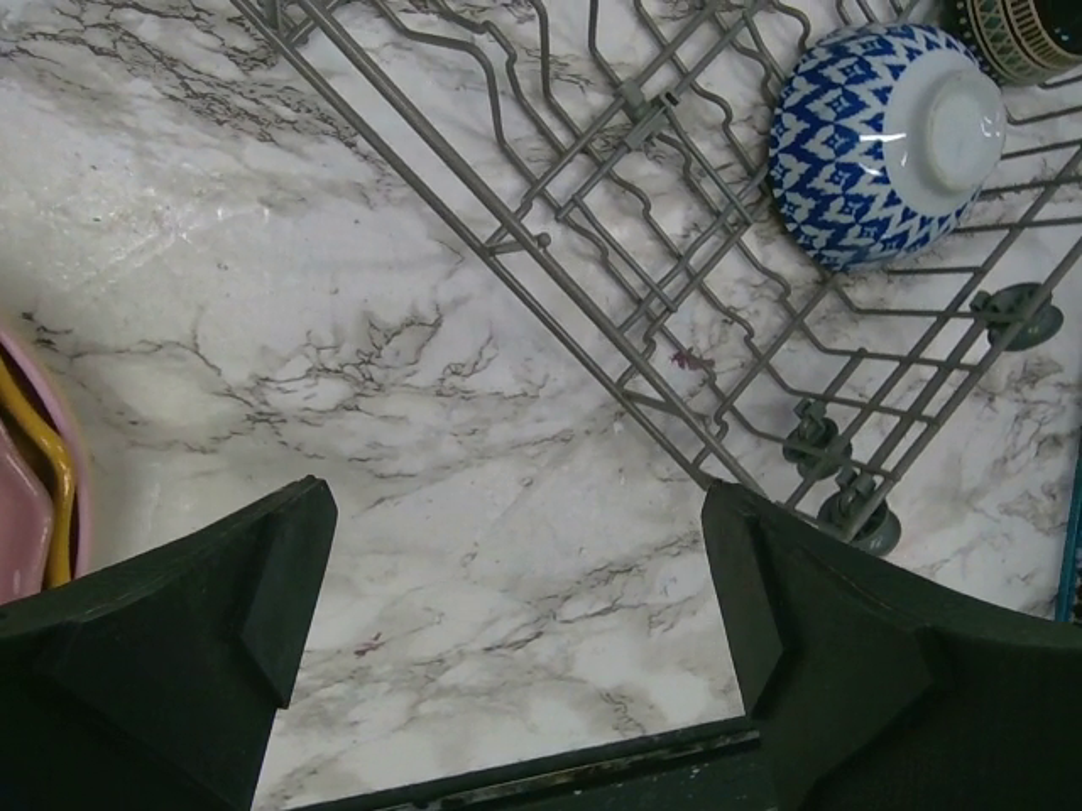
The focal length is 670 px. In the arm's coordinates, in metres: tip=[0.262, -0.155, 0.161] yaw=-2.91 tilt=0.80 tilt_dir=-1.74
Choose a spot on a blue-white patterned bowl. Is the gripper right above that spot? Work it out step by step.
Blue-white patterned bowl: pixel (888, 130)
Where the gripper would land: (403, 408)
Error right in the image: about 0.196 m
Error up in the image: about 0.117 m
Image right, in the arm's axes = (cos(yaw), sin(yaw)) = (cos(-2.91), sin(-2.91)) = (-0.973, -0.230)
Image up, in the arm's axes = (-sin(yaw), cos(yaw)) = (0.230, -0.973)
Move = error right * image right + error up * image up = 0.196 * (-0.973, -0.230) + 0.117 * (0.230, -0.973) = (-0.164, -0.159) m
Target = tip + move = (0.262, -0.155) + (-0.164, -0.159) = (0.098, -0.314) m
Distance to move = sqrt((-0.164)^2 + (-0.159)^2) = 0.228 m
Lined up (within 0.02 m)? 0.228 >= 0.02, so no
